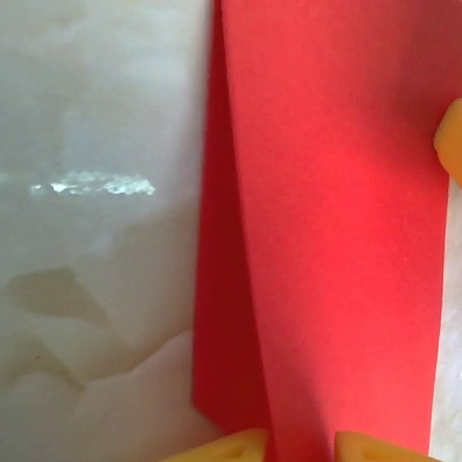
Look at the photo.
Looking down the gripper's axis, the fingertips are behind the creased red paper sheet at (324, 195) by 3.4 cm.
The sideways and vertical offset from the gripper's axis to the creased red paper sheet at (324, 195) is 0.4 cm right and 4.4 cm up.
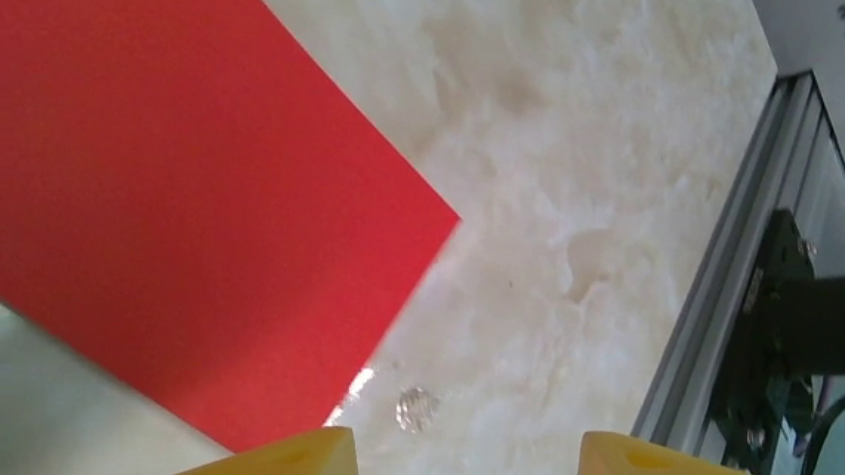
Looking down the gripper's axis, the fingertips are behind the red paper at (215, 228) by 6.6 cm.
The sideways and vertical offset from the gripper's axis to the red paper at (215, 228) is 6.5 cm left and 1.0 cm up.
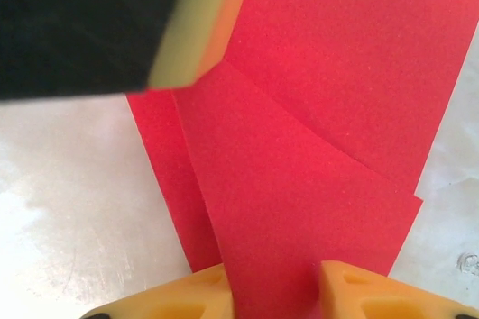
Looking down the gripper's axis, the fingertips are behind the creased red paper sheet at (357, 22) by 4.3 cm.
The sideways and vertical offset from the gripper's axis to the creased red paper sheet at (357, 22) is 2.2 cm right and 5.9 cm up.
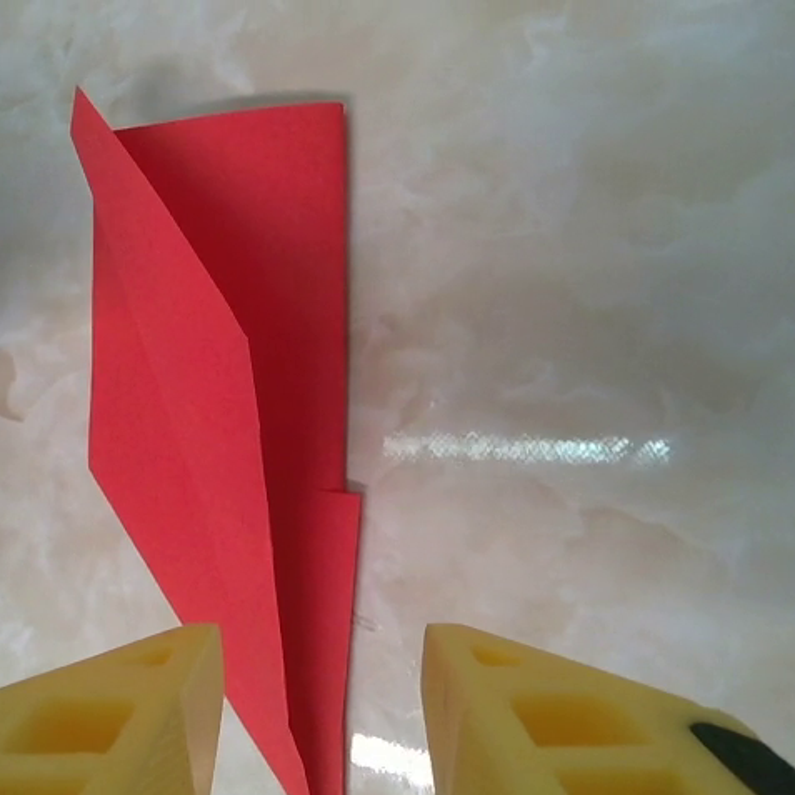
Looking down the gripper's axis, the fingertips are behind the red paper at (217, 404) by 8.4 cm.
